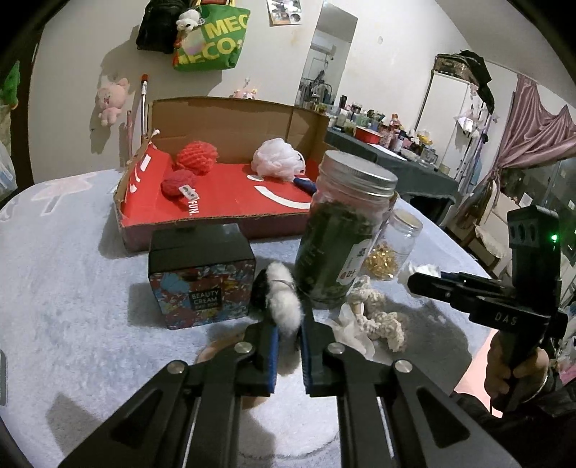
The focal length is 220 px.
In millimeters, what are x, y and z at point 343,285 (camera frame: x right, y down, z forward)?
(46, 30, 178)

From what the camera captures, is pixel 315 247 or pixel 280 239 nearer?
pixel 315 247

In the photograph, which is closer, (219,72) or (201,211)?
(201,211)

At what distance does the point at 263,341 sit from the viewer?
84 millimetres

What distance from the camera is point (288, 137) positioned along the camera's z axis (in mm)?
427

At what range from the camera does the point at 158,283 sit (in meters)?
0.11

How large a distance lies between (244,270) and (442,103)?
2.27m

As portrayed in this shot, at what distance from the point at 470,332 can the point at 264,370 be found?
0.28 meters

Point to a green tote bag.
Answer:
[212,38]

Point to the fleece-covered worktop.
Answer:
(65, 288)

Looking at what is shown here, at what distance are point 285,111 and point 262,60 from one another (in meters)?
0.94

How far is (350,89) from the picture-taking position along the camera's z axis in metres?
1.21

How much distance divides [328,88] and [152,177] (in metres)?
1.39

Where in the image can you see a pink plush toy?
[111, 98]

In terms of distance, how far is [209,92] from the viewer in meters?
0.91

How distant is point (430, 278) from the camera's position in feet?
0.51

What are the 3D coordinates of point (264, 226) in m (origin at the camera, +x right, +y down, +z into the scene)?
(-0.025, -0.025, 0.228)

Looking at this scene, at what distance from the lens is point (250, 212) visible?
281 millimetres

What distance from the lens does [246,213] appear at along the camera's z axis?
0.908 ft
